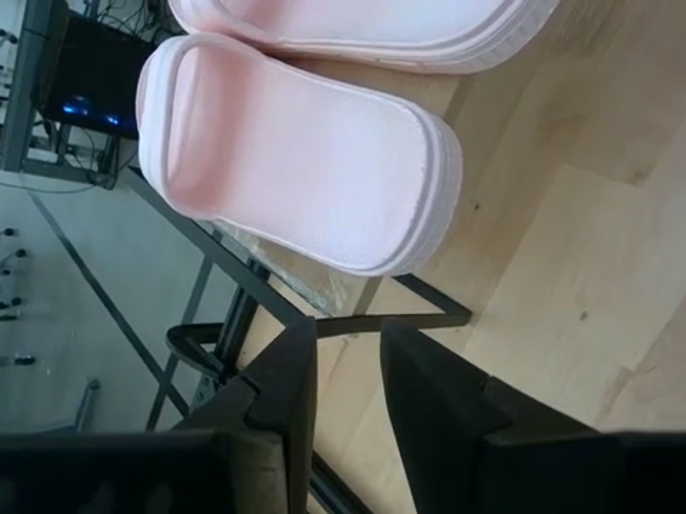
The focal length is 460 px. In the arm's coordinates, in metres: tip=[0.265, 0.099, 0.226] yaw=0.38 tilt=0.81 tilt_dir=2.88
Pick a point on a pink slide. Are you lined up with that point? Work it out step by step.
Pink slide: pixel (299, 157)
Going straight down, the gripper lands at: (570, 319)
Error right in the picture: about -0.078 m
Error up in the picture: about 0.080 m
Picture right, in the arm's axes = (cos(yaw), sin(yaw)) = (cos(0.38), sin(0.38)) = (0.929, 0.371)
Picture up, in the arm's axes = (-sin(yaw), cos(yaw)) = (-0.371, 0.929)
Move = error right * picture right + error up * picture up = -0.078 * (0.929, 0.371) + 0.080 * (-0.371, 0.929) = (-0.102, 0.045) m
Goal = tip + move = (0.265, 0.099) + (-0.102, 0.045) = (0.163, 0.144) m
Distance to move = sqrt((-0.102)^2 + 0.045^2) = 0.111 m
Lined up (within 0.02 m)? 0.111 >= 0.02, so no
